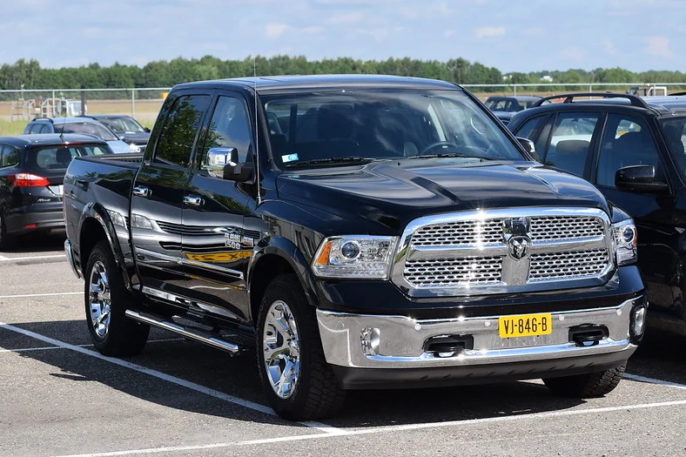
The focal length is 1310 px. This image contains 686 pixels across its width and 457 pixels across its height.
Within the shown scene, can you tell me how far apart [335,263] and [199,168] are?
2122mm

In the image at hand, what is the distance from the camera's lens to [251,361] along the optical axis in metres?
9.85

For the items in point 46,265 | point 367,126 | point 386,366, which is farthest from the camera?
point 46,265

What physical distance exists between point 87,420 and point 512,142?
3.37m

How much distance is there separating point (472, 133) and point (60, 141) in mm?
12002

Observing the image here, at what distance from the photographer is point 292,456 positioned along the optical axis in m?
6.68

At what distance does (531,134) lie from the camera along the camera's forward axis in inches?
418

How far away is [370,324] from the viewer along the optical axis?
22.8ft

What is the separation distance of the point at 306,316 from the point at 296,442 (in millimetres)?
696

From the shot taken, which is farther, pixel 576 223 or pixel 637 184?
pixel 637 184

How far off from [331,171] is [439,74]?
189 ft

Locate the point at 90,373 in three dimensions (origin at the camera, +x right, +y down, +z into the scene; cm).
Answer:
(-182, 105, 949)

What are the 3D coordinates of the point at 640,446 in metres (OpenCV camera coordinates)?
(1.53, 1.12, 6.76)

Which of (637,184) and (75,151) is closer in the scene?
(637,184)

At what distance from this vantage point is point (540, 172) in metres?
8.03

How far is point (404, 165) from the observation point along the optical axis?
26.4 ft

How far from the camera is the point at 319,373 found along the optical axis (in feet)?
23.7

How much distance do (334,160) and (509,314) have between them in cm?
170

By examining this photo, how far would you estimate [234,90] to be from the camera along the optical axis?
28.9 ft

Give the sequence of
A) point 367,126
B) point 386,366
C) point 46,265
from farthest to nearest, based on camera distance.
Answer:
1. point 46,265
2. point 367,126
3. point 386,366

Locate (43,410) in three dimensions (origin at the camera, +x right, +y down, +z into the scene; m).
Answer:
(-1.85, 1.12, 8.13)

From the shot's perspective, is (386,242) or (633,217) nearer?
(386,242)

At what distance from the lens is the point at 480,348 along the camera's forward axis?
7.06 metres
